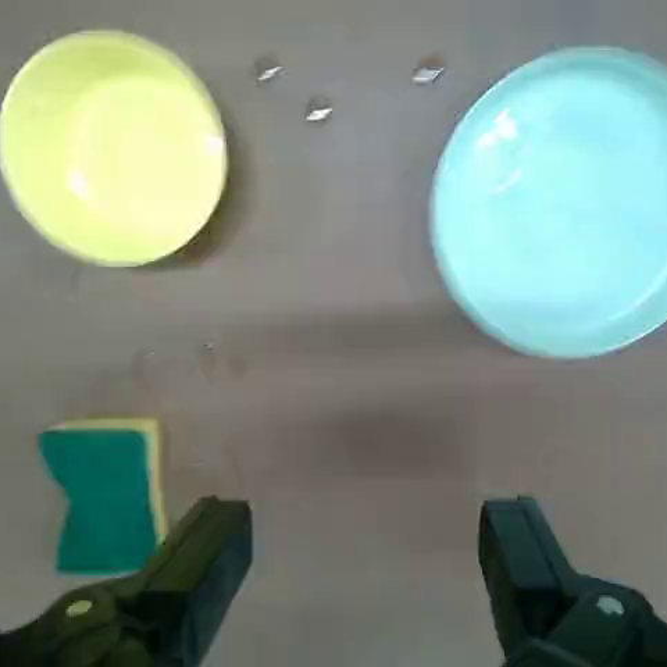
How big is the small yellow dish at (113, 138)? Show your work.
Physical size ≈ 12.1 cm
Opposite edges: (34, 225), (190, 69)
Size in pixels = √((190 - 34)² + (225 - 69)²) = 221 px
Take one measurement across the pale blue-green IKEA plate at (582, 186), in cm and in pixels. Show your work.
Physical size ≈ 18.9 cm
Opposite edges: (580, 49), (580, 356)
Size in pixels = 356 - 49 = 307 px
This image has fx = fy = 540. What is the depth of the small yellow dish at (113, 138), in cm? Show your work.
Depth = focal length · physical size / size in pixels = 540 · 12.1 / 221 = 29.6 cm
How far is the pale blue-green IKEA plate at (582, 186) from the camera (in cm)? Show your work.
Depth = focal length · physical size / size in pixels = 540 · 18.9 / 307 = 33.2 cm
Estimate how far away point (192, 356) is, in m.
0.36
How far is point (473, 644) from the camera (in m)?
0.41
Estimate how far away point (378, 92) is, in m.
0.33
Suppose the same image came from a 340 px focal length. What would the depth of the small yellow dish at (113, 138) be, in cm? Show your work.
Depth = focal length · physical size / size in pixels = 340 · 12.1 / 221 = 18.6 cm
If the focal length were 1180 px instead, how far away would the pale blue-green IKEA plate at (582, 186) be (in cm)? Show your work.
Depth = focal length · physical size / size in pixels = 1180 · 18.9 / 307 = 72.6 cm
